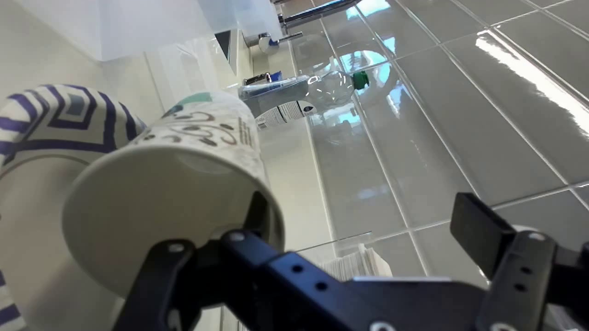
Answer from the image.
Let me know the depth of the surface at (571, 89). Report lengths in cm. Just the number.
51.0
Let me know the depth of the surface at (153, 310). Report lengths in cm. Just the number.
8.1
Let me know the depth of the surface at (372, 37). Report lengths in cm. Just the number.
77.5
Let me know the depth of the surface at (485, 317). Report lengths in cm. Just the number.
7.2
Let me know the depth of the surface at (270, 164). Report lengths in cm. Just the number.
58.1
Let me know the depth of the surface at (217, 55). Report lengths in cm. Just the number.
52.3
